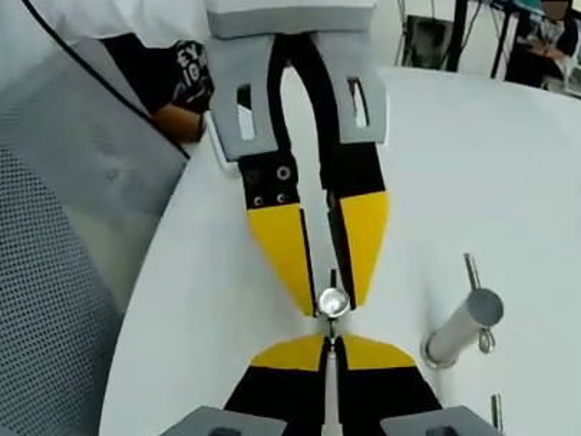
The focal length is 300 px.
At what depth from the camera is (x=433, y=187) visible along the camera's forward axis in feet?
0.820

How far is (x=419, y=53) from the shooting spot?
6.534 ft

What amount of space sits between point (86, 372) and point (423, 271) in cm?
26.3

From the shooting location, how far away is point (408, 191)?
9.77 inches

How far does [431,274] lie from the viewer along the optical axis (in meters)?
0.192

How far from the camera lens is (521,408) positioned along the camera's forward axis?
116 mm

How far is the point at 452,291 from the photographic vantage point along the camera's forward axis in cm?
18.1

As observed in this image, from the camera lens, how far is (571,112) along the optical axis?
0.359 metres

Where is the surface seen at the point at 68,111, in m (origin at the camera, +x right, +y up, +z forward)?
(-0.186, 0.084, 0.191)

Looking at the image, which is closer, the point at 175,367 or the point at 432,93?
the point at 175,367

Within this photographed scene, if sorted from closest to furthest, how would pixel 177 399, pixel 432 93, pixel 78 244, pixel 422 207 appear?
pixel 177 399, pixel 78 244, pixel 422 207, pixel 432 93

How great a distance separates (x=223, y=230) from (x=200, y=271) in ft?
0.131

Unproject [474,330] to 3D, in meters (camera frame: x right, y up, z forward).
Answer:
(0.077, -0.049, 0.107)

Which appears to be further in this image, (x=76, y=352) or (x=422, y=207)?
(x=422, y=207)

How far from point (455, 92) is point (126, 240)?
0.467m

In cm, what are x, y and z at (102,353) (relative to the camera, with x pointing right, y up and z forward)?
(-15.2, -10.9, 19.3)

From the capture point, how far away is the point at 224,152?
0.119 metres

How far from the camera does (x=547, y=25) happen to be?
3.695 feet

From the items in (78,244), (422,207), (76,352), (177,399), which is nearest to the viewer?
(177,399)

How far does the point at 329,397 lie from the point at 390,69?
483 millimetres

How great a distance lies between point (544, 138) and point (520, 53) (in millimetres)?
1930

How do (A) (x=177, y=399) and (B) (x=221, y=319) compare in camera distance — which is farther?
(B) (x=221, y=319)
